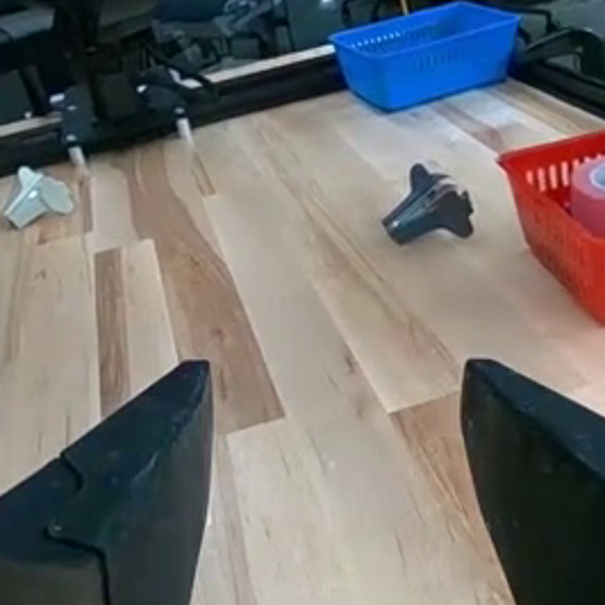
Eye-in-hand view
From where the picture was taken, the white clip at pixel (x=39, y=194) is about 61.9cm away.
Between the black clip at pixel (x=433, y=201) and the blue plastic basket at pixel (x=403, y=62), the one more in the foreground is the black clip.
